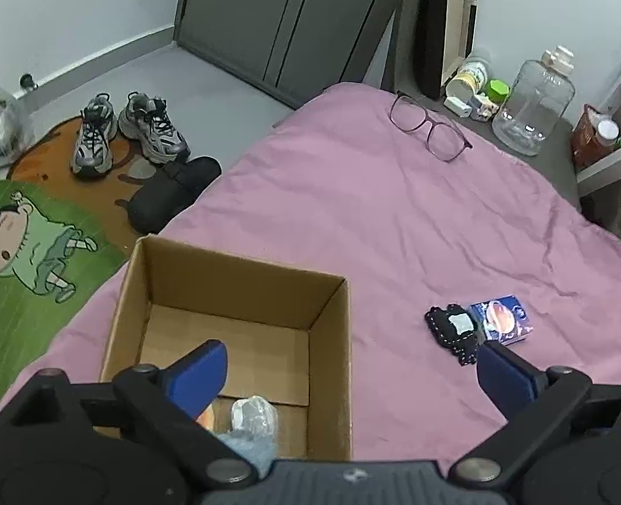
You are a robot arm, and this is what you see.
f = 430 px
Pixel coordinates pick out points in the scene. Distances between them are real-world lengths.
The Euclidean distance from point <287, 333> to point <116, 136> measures 97.4 centimeters.
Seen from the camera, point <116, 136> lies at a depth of 108.9 centimeters.
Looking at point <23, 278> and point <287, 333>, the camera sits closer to point <287, 333>.
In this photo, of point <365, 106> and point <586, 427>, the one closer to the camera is point <586, 427>.
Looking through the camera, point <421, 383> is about 38.0 centimeters away.
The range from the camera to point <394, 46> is 69.7 centimeters.
